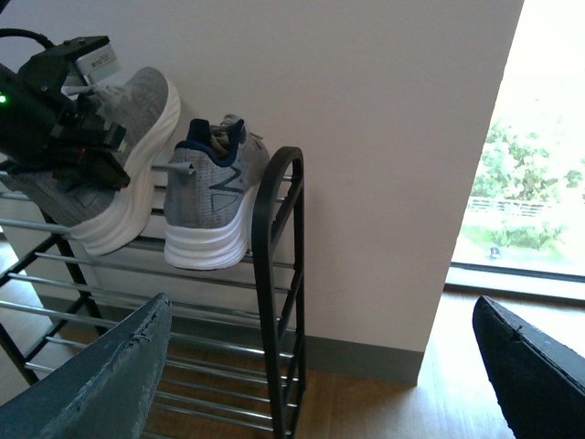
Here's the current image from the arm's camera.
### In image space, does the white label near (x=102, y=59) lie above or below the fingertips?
The white label near (x=102, y=59) appears above the fingertips in the picture.

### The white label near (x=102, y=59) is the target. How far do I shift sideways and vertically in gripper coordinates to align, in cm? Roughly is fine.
The in-plane displacement from the gripper axis to the white label near (x=102, y=59) amounts to 18 cm left and 4 cm up.

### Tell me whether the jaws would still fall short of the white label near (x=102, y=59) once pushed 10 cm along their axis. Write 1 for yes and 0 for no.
1

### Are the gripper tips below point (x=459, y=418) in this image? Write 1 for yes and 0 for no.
0.

